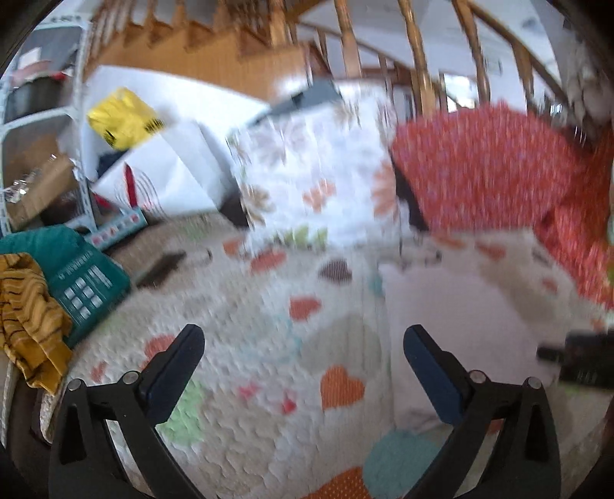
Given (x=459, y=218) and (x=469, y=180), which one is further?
(x=459, y=218)

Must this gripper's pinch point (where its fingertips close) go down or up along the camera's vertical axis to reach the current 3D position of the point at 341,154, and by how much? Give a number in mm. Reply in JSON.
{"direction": "up", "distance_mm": 279}

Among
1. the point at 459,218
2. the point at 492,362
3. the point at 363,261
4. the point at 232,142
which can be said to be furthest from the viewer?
the point at 232,142

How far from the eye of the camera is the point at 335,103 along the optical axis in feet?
1.799

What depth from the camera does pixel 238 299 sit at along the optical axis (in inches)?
16.81

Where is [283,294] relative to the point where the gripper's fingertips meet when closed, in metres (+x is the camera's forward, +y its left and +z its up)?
(0.307, 0.038, -0.035)

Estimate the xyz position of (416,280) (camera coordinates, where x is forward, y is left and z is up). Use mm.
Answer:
(403, -209, -44)

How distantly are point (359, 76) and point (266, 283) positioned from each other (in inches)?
28.45

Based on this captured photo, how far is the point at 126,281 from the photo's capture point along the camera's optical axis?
16.88 inches

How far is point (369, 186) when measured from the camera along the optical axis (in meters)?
0.520

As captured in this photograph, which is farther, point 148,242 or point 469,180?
point 148,242

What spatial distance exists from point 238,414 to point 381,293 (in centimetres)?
30.4

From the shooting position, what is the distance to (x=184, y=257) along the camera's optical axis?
57.5cm

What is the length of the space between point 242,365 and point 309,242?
341 millimetres

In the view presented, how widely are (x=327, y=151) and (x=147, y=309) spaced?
535mm

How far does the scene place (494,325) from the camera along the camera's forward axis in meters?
0.234

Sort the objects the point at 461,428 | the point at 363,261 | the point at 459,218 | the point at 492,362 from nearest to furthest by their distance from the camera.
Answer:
the point at 461,428 < the point at 492,362 < the point at 363,261 < the point at 459,218

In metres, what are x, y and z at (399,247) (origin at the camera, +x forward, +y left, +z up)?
(0.534, -0.229, 0.024)

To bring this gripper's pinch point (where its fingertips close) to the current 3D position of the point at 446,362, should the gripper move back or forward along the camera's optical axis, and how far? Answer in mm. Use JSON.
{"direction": "back", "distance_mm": 61}

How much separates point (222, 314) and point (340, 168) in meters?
0.409

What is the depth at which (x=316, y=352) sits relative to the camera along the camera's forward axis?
1.007 ft

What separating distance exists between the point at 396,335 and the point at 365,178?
368mm

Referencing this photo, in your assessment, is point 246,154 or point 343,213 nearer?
point 343,213

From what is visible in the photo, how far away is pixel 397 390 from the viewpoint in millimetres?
218

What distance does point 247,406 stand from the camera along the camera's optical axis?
0.229 meters

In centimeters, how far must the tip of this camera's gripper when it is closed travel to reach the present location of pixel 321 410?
16.5

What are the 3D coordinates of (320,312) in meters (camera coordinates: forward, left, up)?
(0.387, -0.027, -0.092)
